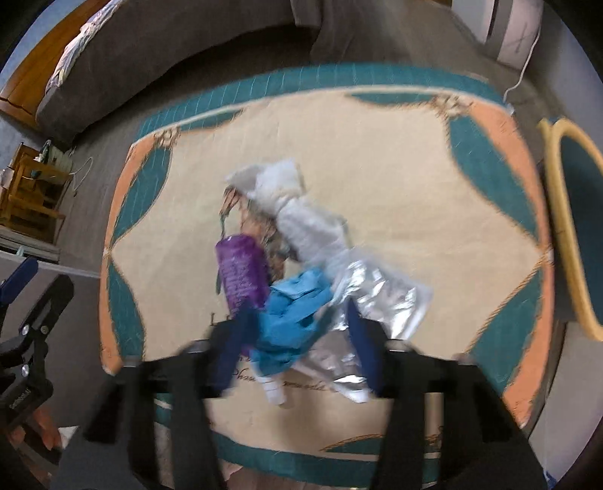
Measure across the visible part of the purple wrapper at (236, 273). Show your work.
True size ≈ 3.6 cm
Edges: (220, 278), (267, 266)
Size in the image = sqrt((267 - 220)^2 + (278 - 266)^2) = 49 px
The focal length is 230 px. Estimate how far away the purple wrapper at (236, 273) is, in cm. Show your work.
Distance from the camera = focal length * true size / size in the image = 230 * 3.6 / 49 = 16.9 cm
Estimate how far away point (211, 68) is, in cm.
62.8
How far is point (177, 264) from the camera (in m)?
0.20
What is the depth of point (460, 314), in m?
0.13
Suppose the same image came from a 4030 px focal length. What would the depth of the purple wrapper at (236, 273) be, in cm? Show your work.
Distance from the camera = focal length * true size / size in the image = 4030 * 3.6 / 49 = 296.1 cm
